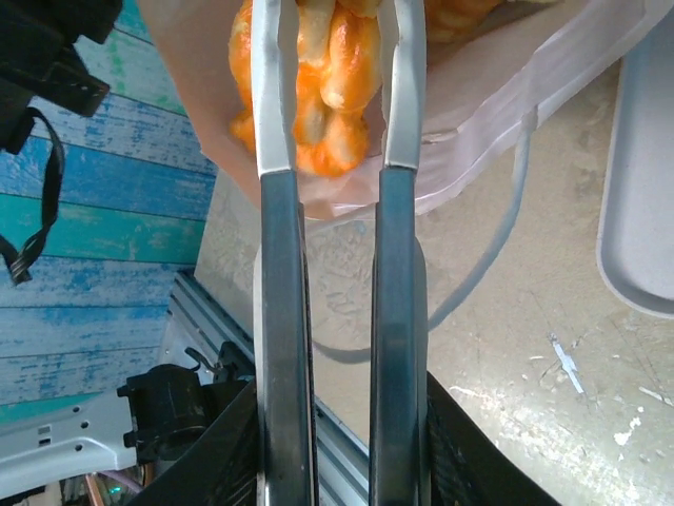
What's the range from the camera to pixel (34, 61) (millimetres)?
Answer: 126
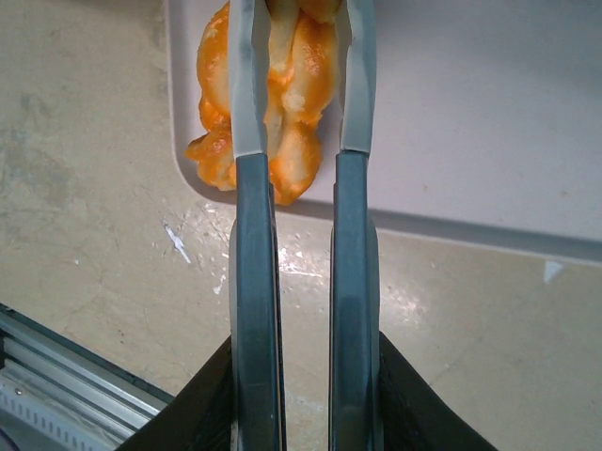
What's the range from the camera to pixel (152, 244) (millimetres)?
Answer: 283
